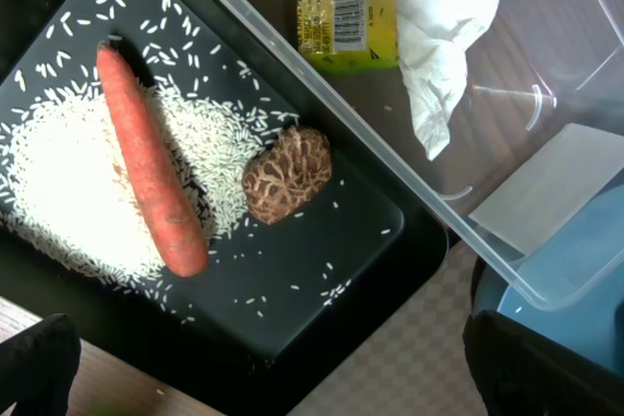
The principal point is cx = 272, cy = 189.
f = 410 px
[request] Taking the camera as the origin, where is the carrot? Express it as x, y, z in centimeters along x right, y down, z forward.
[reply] (-5.7, 1.7, 22.9)
